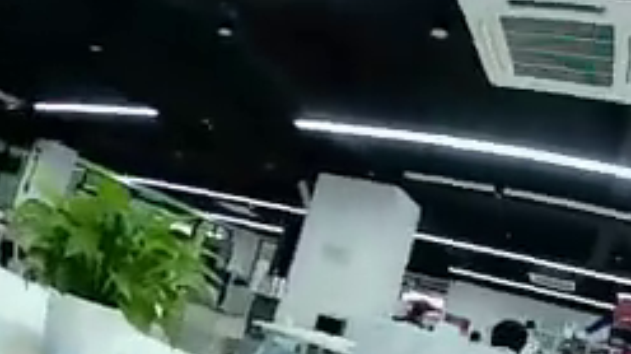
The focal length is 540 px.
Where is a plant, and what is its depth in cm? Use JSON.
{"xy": [103, 276], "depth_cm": 83.4}
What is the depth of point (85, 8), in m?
3.711
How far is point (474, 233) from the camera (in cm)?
521.2
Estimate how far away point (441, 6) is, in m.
2.564
